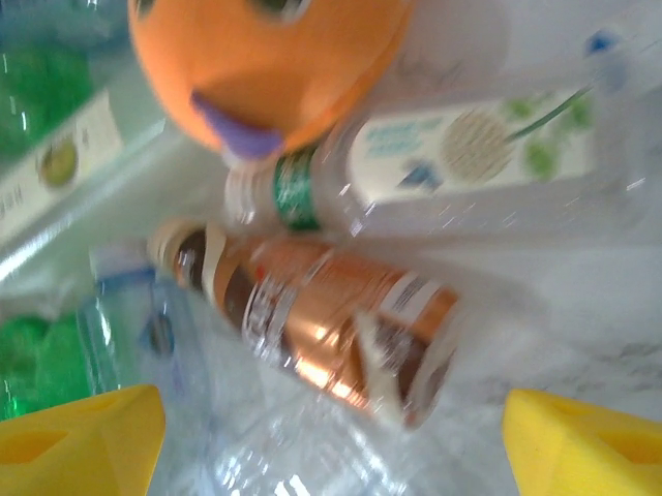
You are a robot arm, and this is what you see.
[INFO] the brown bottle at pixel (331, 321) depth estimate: 14.7 cm
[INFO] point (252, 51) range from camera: 14.1 cm
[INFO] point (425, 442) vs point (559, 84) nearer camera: Point (559, 84)
